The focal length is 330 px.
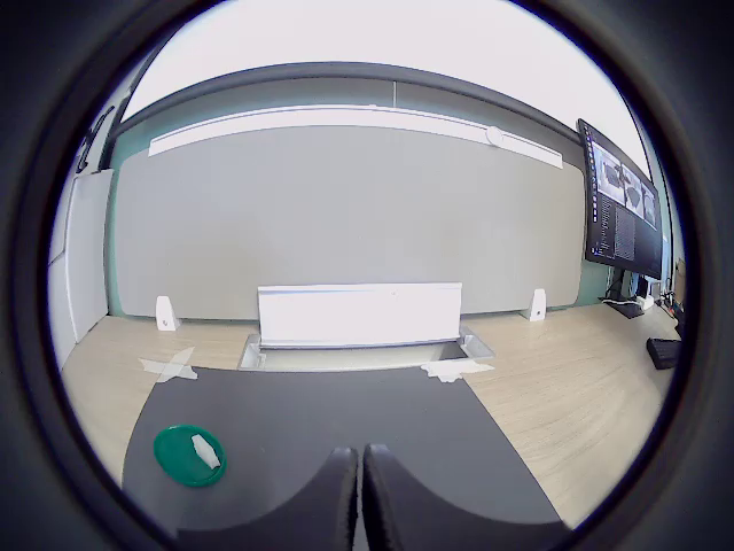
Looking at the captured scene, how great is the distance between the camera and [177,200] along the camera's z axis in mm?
401

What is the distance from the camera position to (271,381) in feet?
1.149

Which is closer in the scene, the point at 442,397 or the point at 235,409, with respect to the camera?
the point at 235,409

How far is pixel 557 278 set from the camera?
21.55 inches

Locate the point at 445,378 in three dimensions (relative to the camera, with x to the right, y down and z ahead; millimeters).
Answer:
(92, 114, 375)

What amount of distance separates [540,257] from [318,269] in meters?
0.399

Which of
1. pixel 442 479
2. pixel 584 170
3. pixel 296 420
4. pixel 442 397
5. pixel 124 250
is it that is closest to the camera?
pixel 442 479

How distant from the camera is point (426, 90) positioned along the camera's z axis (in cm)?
44.1

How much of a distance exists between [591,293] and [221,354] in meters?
0.814

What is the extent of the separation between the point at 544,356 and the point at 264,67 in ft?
2.162

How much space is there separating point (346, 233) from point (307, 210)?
0.216ft

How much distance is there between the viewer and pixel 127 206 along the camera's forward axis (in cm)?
37.5

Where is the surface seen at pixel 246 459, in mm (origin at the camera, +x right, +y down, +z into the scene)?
(-109, 154, 218)

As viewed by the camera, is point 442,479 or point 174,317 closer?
point 442,479

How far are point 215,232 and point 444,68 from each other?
1.563ft

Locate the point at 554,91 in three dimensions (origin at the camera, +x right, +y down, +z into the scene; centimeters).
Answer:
(42.7, -44.9, 43.4)

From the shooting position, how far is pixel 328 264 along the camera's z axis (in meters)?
0.474

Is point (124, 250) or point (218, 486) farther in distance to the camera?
point (124, 250)

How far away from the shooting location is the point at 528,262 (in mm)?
524

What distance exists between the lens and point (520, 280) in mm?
532

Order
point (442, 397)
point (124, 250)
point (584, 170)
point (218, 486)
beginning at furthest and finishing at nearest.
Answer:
point (584, 170)
point (124, 250)
point (442, 397)
point (218, 486)

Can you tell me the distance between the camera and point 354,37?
380 millimetres

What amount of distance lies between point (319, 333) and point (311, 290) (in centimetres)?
6.4
